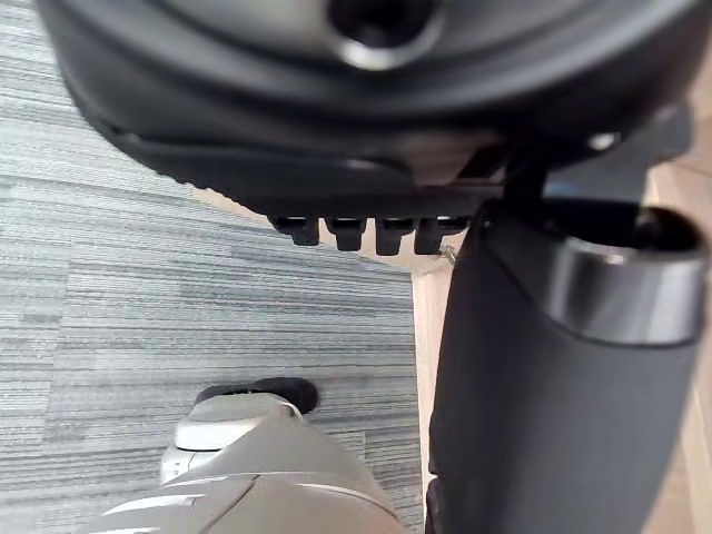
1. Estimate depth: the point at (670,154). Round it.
0.05 m
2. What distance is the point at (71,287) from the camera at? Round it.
0.50 m
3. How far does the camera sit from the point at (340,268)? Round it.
0.67 m
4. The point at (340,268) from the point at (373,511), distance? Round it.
0.55 m
